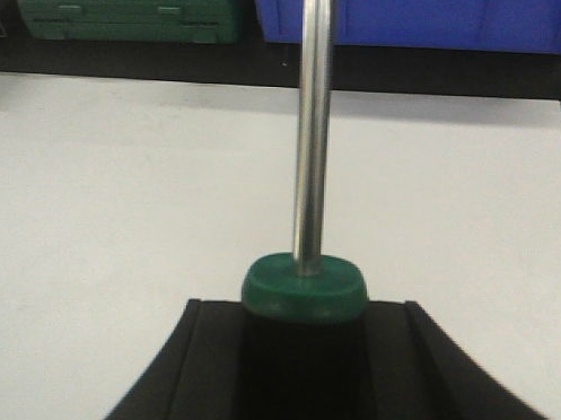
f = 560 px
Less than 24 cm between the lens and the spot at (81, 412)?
nope
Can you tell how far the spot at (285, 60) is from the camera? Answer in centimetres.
83 cm
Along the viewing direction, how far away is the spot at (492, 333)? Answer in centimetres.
53 cm
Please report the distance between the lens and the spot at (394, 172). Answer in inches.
27 in
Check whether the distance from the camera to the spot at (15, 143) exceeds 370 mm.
yep
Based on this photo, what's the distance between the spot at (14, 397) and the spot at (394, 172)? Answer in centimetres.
47 cm
